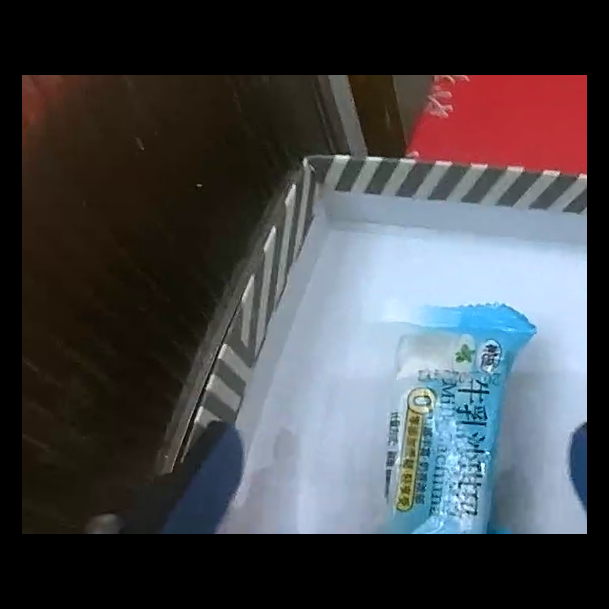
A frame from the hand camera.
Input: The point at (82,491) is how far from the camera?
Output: 12.5 inches
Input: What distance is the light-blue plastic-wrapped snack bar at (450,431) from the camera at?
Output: 4.9 inches
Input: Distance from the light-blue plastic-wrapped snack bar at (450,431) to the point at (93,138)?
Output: 11.7 inches
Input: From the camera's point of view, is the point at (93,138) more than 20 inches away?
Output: no
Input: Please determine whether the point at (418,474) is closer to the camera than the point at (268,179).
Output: yes
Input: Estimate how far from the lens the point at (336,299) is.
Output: 7.2 inches
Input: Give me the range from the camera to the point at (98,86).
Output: 11.5 inches
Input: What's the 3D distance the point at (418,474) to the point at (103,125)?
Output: 12.0 inches
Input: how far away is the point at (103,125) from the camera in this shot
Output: 12.0 inches
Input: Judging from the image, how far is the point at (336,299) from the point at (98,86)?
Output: 9.6 inches
